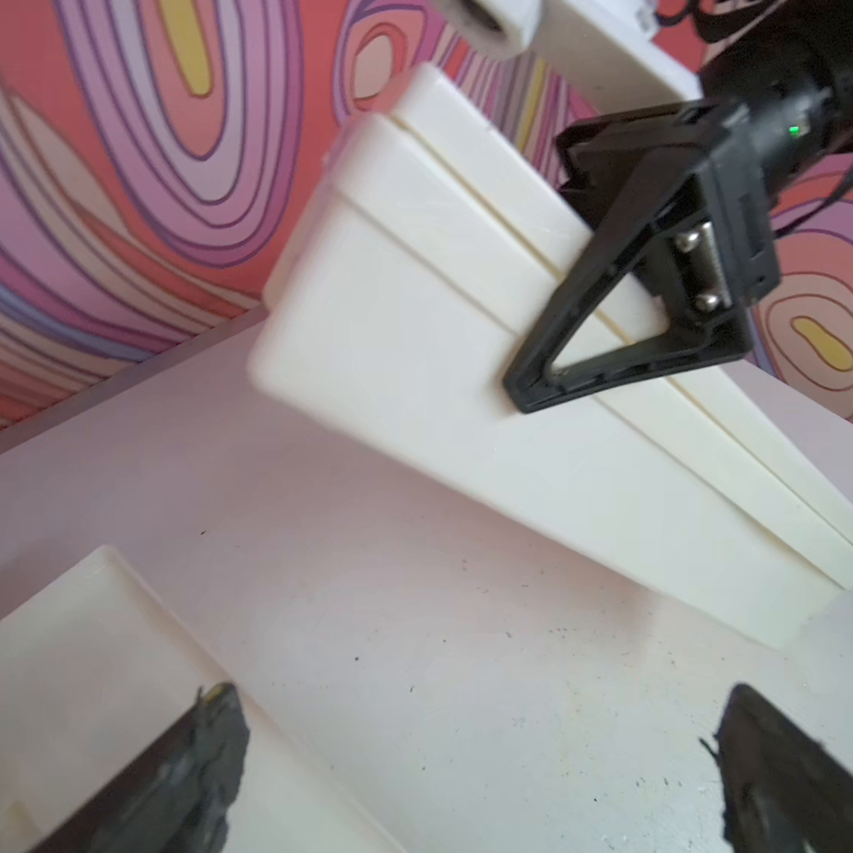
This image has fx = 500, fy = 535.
You point straight at the box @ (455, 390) after moving 0.007 meters to the left and 0.023 meters up.
Along where the gripper points, the separation between its tips and the box is 0.091 meters.
